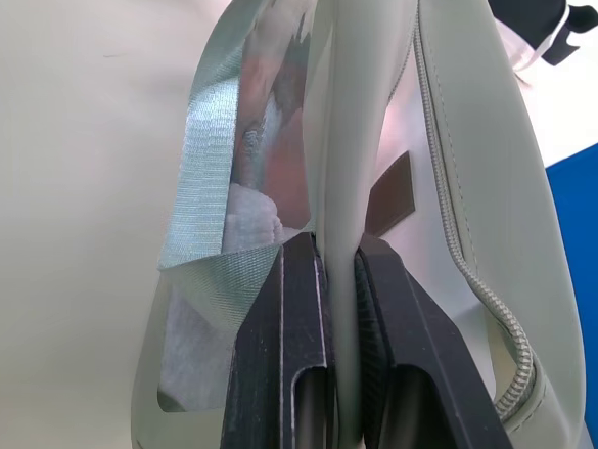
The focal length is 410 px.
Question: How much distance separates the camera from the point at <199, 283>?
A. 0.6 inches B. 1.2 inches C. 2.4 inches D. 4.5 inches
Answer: D

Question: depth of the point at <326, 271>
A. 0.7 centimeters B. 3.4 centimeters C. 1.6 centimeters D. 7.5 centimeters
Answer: D

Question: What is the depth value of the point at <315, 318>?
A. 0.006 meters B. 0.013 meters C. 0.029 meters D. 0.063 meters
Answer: D

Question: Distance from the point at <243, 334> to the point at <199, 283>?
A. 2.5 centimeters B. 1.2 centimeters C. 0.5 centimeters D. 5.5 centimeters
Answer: D

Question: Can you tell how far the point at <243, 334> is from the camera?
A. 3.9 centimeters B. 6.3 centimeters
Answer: B

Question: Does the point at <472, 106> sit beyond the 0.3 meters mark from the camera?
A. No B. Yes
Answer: A

